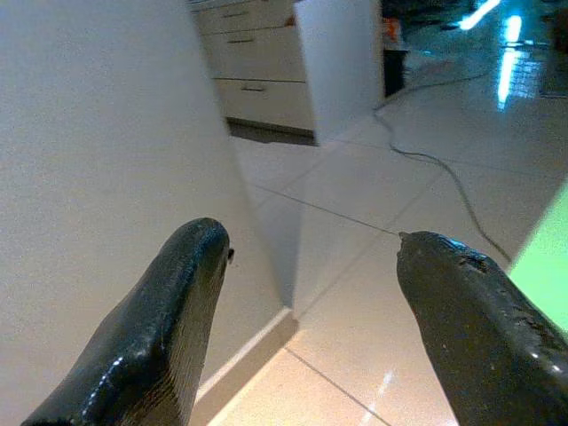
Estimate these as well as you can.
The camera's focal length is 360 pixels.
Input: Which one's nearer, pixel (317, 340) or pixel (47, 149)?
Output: Pixel (47, 149).
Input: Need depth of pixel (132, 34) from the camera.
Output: 48.4 cm.
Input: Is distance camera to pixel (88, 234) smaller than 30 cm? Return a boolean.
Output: False
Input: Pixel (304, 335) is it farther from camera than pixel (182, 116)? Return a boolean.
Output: True
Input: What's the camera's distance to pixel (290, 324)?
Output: 90.7 cm.
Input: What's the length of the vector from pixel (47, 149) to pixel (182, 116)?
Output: 19.5 cm.
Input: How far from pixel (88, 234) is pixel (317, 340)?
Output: 60.9 cm.
